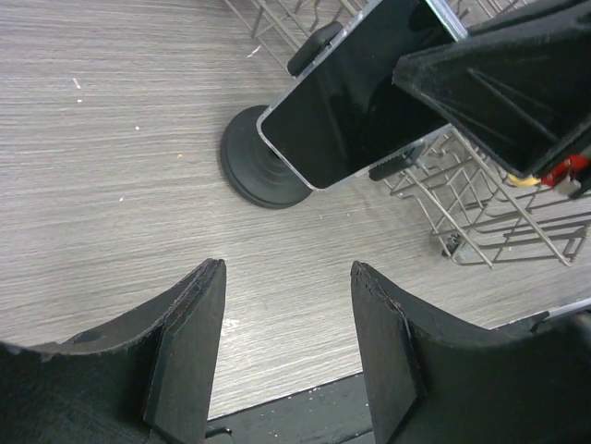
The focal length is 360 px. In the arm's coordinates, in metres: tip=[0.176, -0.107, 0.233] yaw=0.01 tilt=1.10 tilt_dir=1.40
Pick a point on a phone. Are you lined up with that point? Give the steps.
Phone: at (343, 119)
Where the gripper would land if lowered vertically: (216, 283)
Offset right in the picture ≈ 0.049 m
Offset up in the picture ≈ 0.093 m
Picture right, in the arm's axes = (cos(yaw), sin(yaw)) = (cos(0.01), sin(0.01)) = (1.000, 0.010)
Picture up, in the arm's axes = (-sin(yaw), cos(yaw)) = (-0.010, 1.000)
Move = offset right * picture right + offset up * picture up = 0.049 * (1.000, 0.010) + 0.093 * (-0.010, 1.000) = (0.048, 0.093) m
New position = tip + move = (0.176, -0.107) + (0.048, 0.093) = (0.224, -0.014) m
Distance to move = sqrt(0.048^2 + 0.093^2) = 0.105 m
Lined up (within 0.02 m)? 0.105 >= 0.02, so no
